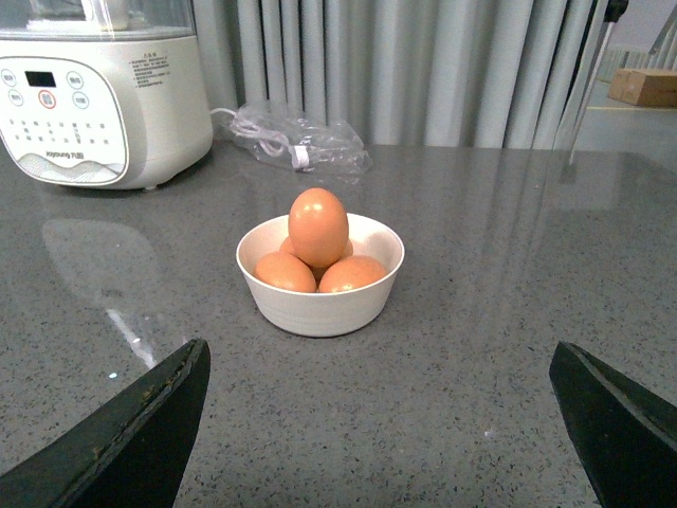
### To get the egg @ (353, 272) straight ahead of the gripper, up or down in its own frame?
Down.

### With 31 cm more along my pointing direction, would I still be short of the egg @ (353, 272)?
No.

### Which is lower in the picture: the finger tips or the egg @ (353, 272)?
The finger tips.

